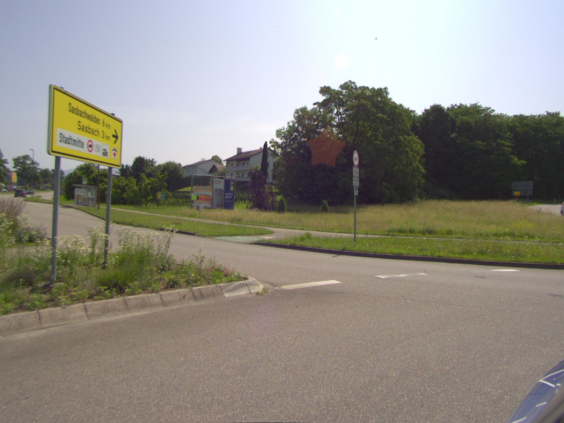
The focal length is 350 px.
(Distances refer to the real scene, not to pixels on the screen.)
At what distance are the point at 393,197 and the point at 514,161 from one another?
43.6 meters

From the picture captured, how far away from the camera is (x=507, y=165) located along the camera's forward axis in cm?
8168

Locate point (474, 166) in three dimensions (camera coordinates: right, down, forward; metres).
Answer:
(44.05, -9.83, 81.43)

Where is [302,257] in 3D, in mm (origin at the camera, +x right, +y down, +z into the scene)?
(582, 1257, 10039)

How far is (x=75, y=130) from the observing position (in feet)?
18.4

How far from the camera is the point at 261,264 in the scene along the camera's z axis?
8.54 metres

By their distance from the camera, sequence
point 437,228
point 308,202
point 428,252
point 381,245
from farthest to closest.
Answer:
point 308,202
point 437,228
point 381,245
point 428,252

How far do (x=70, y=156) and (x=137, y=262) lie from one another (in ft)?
6.96

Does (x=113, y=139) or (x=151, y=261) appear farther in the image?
(x=113, y=139)

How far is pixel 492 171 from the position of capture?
78712mm

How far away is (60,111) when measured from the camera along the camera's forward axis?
519cm

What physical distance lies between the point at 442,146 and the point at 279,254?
266ft

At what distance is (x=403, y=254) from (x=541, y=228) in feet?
64.2

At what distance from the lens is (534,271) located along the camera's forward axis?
30.1 ft

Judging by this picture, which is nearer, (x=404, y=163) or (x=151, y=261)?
(x=151, y=261)

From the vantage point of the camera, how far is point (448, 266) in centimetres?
945

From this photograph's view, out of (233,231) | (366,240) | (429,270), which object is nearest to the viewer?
(429,270)

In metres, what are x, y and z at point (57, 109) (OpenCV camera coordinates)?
(-3.38, -1.48, 5.14)

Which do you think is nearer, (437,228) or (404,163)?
(437,228)

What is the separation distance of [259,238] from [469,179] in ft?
262

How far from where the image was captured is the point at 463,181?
81.2 metres

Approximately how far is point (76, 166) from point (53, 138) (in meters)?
73.6

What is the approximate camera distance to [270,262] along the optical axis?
883 cm
